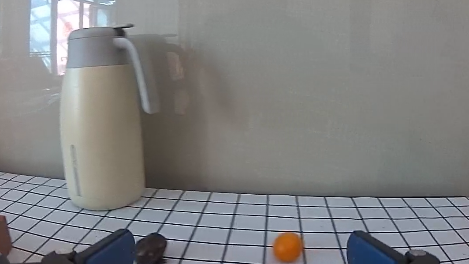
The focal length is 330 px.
To get the cream jug out of the picture by the longest sideways route, do I slide it left or right?
=> right
Should a claim that the small orange fruit located at (288, 247) takes up more space than the cream jug be corrected?
=> yes
If both were equally far from the lens, would the small orange fruit located at (288, 247) block more of the view behind it than the cream jug?
=> no
If the image were rotated by 180 degrees, would the small orange fruit located at (288, 247) lie to the left or right of the cream jug?
=> left
Reading the image from left to right, which do you come to first, the small orange fruit located at (288, 247) or the dark fruit located at (151, 249)?
=> the dark fruit
Reading the photo row by row from the top, which of the cream jug or the dark fruit located at (151, 249) would you reach first?
=> the cream jug
